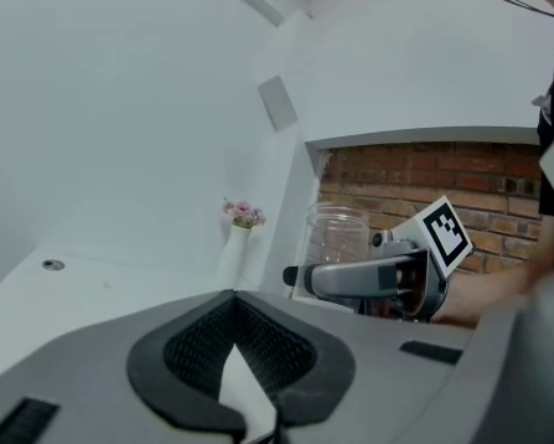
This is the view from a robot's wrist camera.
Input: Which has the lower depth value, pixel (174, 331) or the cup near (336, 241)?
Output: Pixel (174, 331).
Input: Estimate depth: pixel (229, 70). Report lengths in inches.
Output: 24.1 inches.
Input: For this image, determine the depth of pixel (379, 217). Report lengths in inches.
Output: 26.5 inches.
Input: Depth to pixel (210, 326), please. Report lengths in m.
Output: 0.084 metres.
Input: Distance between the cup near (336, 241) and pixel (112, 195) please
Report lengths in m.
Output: 0.632 metres.
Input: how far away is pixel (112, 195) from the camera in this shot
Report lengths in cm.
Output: 43.9 centimetres.
